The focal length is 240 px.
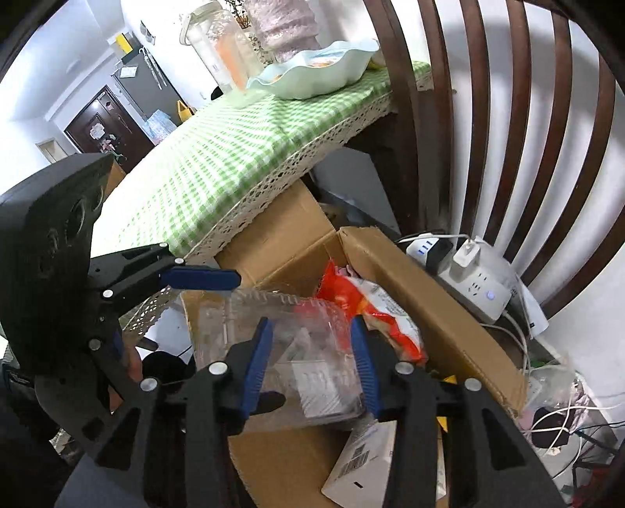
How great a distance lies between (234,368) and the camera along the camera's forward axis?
3.18 inches

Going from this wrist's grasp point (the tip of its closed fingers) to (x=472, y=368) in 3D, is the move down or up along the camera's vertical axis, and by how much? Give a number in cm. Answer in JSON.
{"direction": "down", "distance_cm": 5.7}

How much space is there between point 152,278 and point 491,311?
44.6 centimetres

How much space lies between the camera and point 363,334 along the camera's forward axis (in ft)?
0.34

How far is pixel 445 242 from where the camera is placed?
1.173ft

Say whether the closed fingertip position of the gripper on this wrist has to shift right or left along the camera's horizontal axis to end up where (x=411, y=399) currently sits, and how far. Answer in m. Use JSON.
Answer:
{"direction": "right", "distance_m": 0.030}

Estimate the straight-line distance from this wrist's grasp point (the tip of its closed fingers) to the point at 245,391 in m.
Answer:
0.06

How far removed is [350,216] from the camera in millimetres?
1012

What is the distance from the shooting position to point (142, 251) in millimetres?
150

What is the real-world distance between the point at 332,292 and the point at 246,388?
0.555 ft

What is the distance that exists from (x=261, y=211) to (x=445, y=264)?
30.6 centimetres

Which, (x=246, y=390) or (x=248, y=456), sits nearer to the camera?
(x=246, y=390)

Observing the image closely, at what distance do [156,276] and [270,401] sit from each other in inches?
4.28

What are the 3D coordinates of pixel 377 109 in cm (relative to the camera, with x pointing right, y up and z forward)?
(9.5, 21.7, 27.6)

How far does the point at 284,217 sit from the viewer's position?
28.4cm

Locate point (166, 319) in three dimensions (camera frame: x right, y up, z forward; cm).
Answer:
(-95.3, -36.9, 136.6)

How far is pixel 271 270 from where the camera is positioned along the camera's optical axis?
11.54 inches

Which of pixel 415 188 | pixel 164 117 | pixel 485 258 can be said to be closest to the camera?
pixel 485 258

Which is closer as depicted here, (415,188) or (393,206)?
(415,188)

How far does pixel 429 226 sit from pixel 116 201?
0.80 meters

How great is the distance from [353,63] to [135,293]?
341 millimetres

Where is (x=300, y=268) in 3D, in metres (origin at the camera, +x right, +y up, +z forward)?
(-0.012, -0.006, 0.309)

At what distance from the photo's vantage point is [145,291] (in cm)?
12.7

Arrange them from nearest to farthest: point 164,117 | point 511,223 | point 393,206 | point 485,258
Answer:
1. point 511,223
2. point 485,258
3. point 393,206
4. point 164,117

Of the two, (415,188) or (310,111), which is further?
(415,188)

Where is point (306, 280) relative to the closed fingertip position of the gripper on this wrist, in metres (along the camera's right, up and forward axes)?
(-0.006, 0.014, 0.200)

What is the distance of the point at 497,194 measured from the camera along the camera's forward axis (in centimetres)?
24.6
